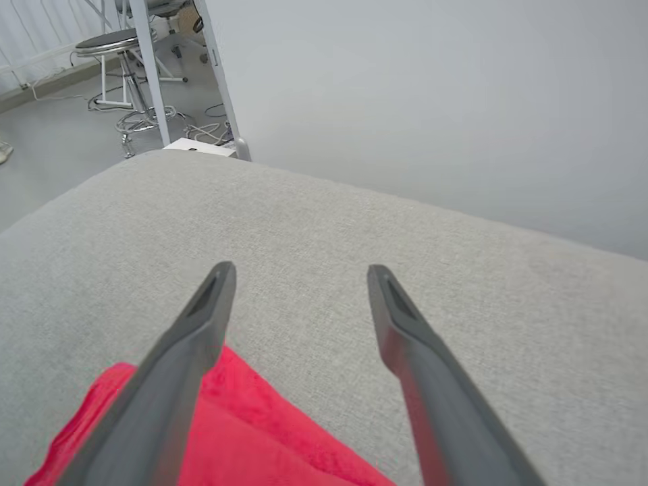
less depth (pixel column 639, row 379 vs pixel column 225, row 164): pixel column 639, row 379
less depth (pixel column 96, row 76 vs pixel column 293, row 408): pixel column 293, row 408
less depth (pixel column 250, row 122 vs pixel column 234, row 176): pixel column 234, row 176
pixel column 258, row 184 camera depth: 18.5 inches
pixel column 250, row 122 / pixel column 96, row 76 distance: 117.9 inches
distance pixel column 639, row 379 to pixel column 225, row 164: 21.3 inches
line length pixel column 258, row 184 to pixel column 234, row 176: 2.1 inches
